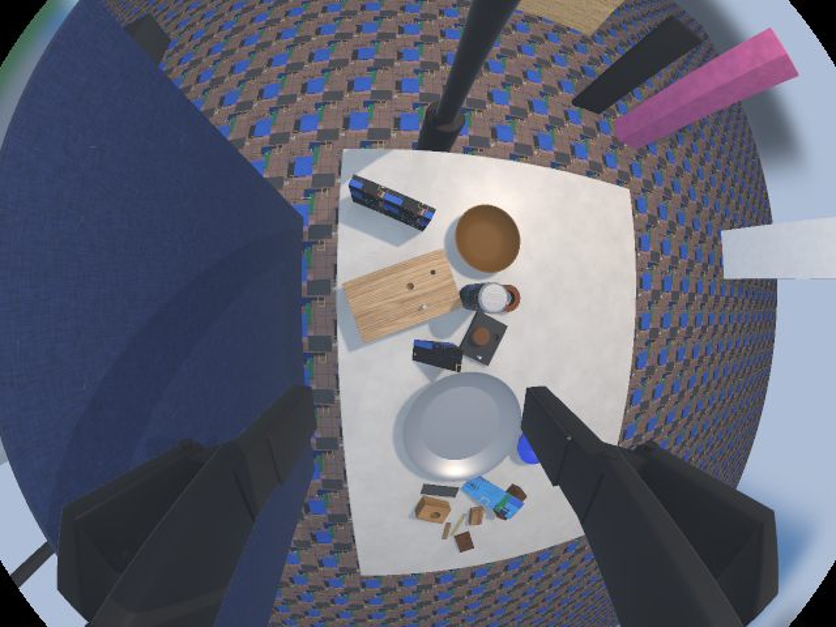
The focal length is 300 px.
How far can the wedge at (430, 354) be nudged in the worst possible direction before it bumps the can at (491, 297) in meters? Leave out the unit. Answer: 0.074
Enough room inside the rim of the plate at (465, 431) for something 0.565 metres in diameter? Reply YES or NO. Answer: NO
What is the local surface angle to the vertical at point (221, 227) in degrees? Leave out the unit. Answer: 0
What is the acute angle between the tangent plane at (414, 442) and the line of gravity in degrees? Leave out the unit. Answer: 58
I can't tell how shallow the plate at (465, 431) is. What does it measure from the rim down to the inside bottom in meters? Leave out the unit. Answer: 0.031
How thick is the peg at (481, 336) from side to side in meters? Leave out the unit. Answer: 0.035
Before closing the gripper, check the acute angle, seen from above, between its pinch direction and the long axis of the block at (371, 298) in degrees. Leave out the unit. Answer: 20
